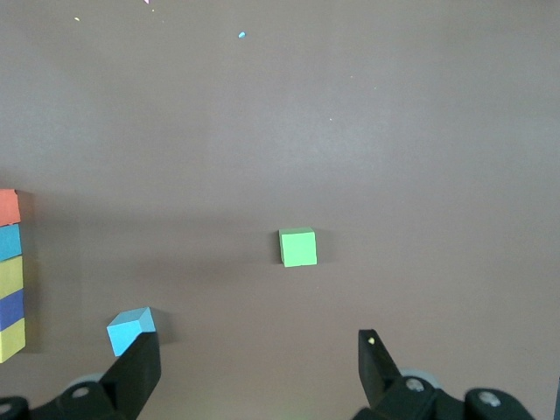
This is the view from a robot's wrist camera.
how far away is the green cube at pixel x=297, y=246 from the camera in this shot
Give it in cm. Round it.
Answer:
60
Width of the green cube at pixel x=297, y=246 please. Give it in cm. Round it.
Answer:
6
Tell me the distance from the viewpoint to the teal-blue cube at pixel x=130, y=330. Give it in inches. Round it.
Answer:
24
